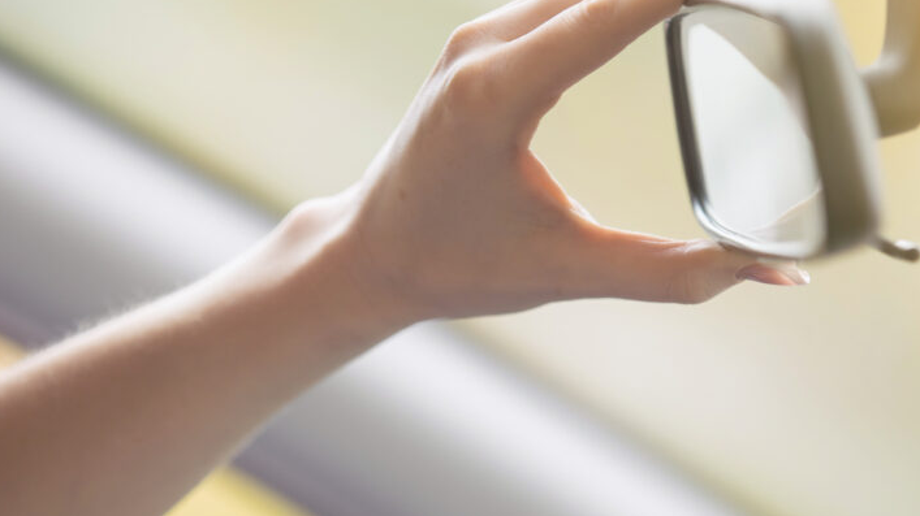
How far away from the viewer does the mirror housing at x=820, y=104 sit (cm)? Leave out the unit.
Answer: 37.4
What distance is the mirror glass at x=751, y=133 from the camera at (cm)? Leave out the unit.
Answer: 45.8
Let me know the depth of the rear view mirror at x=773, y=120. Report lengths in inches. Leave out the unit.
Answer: 17.5
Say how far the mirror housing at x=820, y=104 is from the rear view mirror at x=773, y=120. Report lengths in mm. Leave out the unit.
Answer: 69
